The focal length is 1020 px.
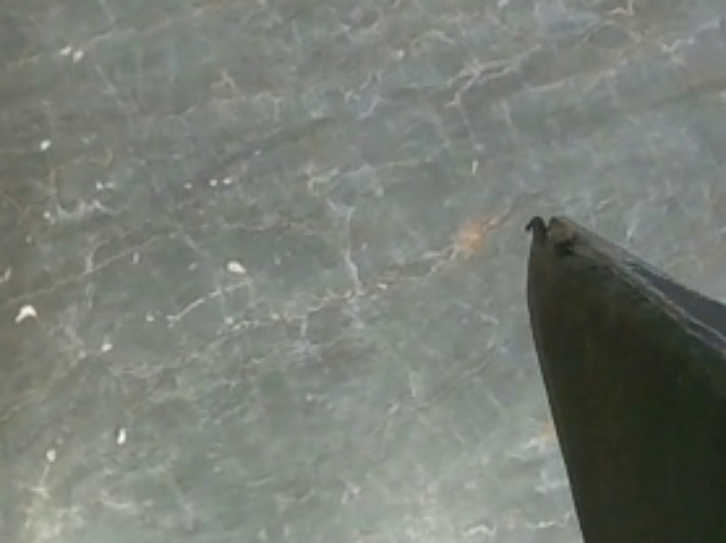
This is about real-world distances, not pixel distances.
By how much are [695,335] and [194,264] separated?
1.439 ft

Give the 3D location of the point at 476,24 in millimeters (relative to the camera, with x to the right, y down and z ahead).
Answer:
(61, -133, 547)

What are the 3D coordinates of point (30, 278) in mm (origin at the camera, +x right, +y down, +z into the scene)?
(-174, 4, 521)

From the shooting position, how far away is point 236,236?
20.81 inches

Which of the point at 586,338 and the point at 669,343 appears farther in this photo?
the point at 586,338

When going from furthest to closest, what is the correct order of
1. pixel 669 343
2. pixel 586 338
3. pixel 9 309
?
pixel 9 309 → pixel 586 338 → pixel 669 343

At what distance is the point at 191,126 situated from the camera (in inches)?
21.04

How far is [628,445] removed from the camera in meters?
0.119

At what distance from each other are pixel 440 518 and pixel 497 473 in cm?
3.5

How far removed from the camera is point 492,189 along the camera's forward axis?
537 millimetres

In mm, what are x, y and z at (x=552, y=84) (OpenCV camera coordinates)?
(99, -99, 545)

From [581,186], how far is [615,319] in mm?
430

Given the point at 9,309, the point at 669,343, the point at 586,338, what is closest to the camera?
the point at 669,343

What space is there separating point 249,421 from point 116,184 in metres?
0.141

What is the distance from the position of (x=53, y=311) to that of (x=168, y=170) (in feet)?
0.309

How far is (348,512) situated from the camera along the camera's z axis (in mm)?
516

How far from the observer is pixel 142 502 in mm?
512

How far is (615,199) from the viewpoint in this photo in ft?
1.769

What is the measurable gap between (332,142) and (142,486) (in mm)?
199

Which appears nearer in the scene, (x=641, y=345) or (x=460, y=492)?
(x=641, y=345)

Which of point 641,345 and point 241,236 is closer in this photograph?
point 641,345

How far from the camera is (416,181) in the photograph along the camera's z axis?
536 millimetres

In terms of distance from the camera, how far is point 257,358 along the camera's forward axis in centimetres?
52.3
